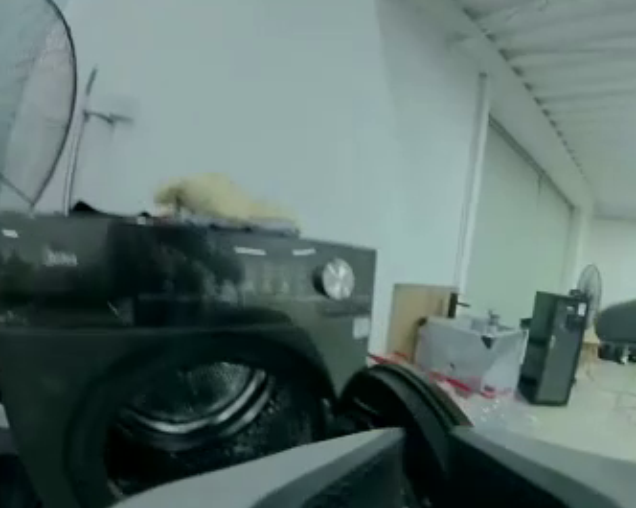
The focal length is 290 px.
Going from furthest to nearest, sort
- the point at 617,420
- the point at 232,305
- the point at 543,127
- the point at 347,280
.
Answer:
the point at 543,127 > the point at 617,420 > the point at 347,280 > the point at 232,305

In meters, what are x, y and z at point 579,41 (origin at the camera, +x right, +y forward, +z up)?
(1.616, 1.252, 1.602)

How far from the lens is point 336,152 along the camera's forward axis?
52.93 inches

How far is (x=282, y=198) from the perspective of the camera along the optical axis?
1249mm

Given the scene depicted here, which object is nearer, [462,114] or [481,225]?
[462,114]

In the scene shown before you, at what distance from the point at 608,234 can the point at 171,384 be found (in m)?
6.178

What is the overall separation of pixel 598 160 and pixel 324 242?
4153 mm

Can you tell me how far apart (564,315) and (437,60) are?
223.5 cm

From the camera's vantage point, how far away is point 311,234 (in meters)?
1.321

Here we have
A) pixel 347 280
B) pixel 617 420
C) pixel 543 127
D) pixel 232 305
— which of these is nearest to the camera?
pixel 232 305

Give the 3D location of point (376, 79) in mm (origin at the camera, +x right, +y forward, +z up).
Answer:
(249, 1406, 913)

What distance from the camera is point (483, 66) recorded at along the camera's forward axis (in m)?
1.760

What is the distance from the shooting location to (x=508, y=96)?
6.359 feet

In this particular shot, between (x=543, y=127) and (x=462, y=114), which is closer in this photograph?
(x=462, y=114)

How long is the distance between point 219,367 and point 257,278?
139 mm

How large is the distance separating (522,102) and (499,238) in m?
1.298

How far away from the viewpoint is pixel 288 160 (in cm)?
124.7

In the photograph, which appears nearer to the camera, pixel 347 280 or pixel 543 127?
pixel 347 280

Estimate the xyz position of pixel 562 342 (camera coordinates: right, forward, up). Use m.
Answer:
(2.035, 1.788, -0.733)

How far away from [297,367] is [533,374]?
2.564 metres

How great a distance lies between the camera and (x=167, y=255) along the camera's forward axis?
0.374m

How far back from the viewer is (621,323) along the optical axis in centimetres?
10.2

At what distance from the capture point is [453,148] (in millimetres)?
1729
